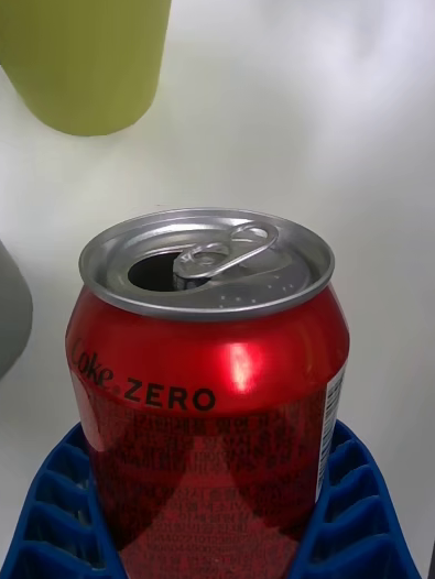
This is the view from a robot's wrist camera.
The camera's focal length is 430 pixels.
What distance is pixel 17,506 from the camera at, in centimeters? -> It's about 37.5 centimeters away.
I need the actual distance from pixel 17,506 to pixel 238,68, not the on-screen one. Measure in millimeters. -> Around 527 millimeters.
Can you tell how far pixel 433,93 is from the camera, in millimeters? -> 567 millimeters from the camera.
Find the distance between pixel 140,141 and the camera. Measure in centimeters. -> Roughly 48.1 centimeters.
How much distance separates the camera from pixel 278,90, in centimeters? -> Its depth is about 52.8 centimeters.
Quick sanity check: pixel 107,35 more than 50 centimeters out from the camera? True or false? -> False.
